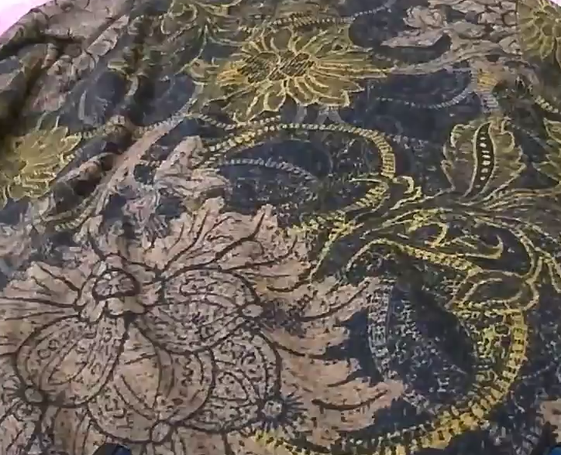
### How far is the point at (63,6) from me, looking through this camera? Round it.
About 34 cm

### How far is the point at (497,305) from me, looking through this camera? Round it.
About 12 cm

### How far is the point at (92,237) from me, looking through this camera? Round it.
About 17 cm

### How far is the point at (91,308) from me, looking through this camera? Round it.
About 15 cm

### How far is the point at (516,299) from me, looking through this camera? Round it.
About 12 cm

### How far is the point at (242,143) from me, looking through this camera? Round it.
About 20 cm

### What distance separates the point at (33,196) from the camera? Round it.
About 21 cm

